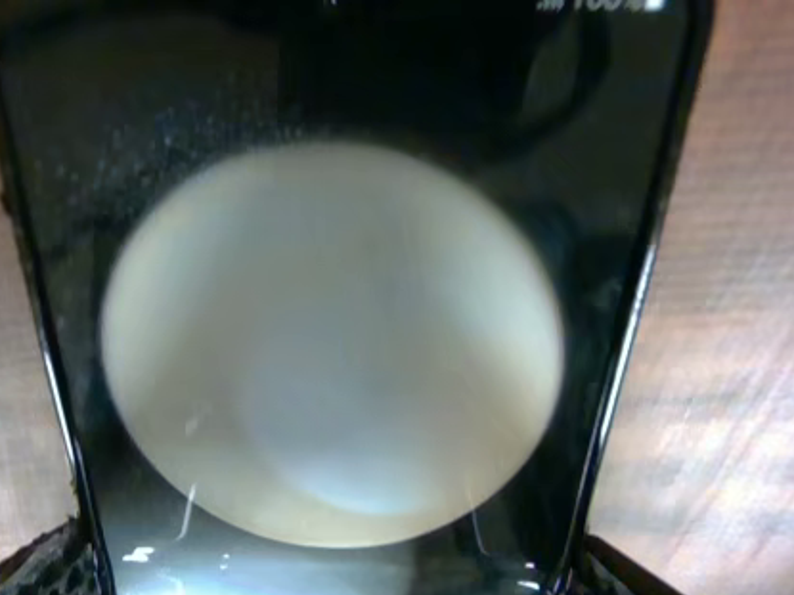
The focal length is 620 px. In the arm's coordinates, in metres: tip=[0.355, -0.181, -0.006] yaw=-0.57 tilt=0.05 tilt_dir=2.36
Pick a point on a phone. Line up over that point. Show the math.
Phone: pixel (532, 92)
Spot straight below the gripper: (333, 565)
Offset right in the picture ≈ 0.021 m
Offset up in the picture ≈ 0.067 m
Picture right, in the arm's axes = (cos(yaw), sin(yaw)) = (cos(-0.57), sin(-0.57)) = (0.842, -0.540)
Picture up, in the arm's axes = (-sin(yaw), cos(yaw)) = (0.540, 0.842)
Move = offset right × picture right + offset up × picture up = 0.021 × (0.842, -0.540) + 0.067 × (0.540, 0.842) = (0.054, 0.045) m
New position = tip + move = (0.355, -0.181) + (0.054, 0.045) = (0.409, -0.136) m
Length of the move = √(0.054² + 0.045²) = 0.070 m
Already lined up (within 0.02 m)? 0.070 ≥ 0.02, so no
